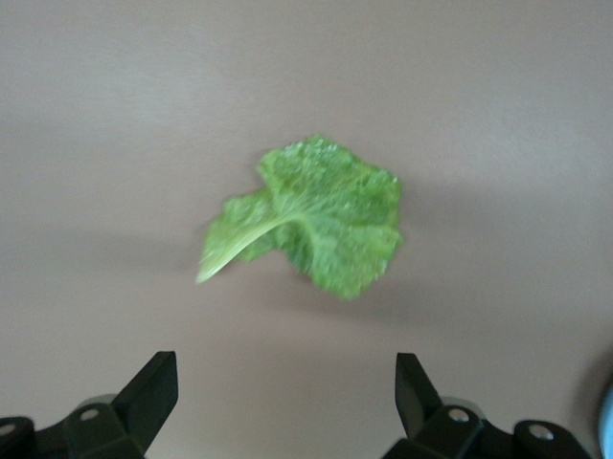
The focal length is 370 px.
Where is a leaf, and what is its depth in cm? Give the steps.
Location: (324, 209)
Endpoints: (225, 205), (397, 225)
Size in the image = sqrt((397 - 225)^2 + (225 - 205)^2) = 173 px
Real size ≈ 14.4 cm
Depth = focal length * real size / size in the image = 370 * 14.4 / 173 = 30.8 cm
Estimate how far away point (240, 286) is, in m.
0.32
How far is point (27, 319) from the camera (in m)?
0.32
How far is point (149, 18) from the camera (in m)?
0.27
